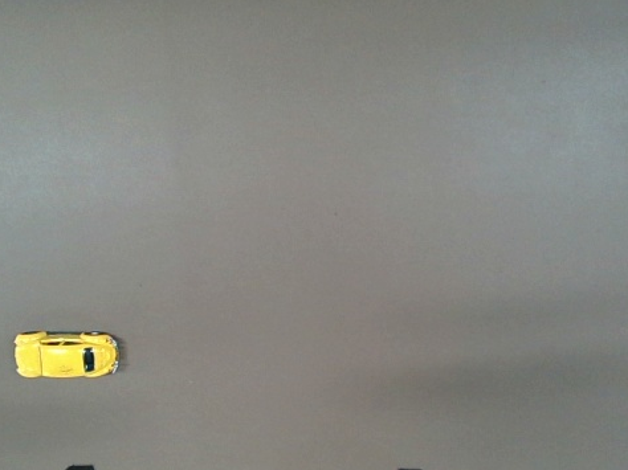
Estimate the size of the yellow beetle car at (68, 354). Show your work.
Real span ≈ 10.4 cm
Endpoints: (15, 354), (118, 354)
Span in the image = 118 − 15 = 103 px
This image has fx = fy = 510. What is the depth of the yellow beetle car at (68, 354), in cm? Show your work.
Depth = focal length × real span / span in the image = 510 × 10.4 / 103 = 51.5 cm
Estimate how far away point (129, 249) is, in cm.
53.5
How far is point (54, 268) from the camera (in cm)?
53.9
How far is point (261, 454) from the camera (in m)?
0.568
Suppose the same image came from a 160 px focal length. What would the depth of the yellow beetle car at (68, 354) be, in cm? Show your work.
Depth = focal length × real span / span in the image = 160 × 10.4 / 103 = 16.2 cm
